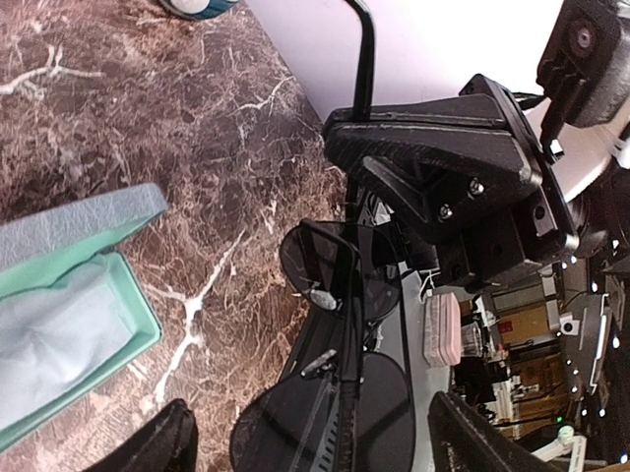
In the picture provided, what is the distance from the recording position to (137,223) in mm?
149

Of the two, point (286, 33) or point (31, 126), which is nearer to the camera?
point (31, 126)

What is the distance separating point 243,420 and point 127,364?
117mm

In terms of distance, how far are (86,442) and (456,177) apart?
247 mm

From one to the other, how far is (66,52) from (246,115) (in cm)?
22.0

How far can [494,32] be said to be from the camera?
43.7 centimetres

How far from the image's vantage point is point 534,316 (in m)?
4.124

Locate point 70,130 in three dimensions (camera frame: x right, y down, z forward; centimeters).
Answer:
(-16.9, -7.7, 19.3)

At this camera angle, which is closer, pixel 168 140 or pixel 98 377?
pixel 98 377

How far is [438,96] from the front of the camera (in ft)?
1.755

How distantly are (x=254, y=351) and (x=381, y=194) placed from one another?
20.0 cm

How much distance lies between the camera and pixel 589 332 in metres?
0.521

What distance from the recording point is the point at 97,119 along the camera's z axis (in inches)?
8.46

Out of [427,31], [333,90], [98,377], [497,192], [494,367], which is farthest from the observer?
[494,367]

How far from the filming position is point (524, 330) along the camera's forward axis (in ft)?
13.587

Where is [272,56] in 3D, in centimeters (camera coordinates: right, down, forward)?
(-5.5, -28.6, 48.2)

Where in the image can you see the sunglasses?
(340, 392)

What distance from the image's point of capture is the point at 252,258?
321 mm
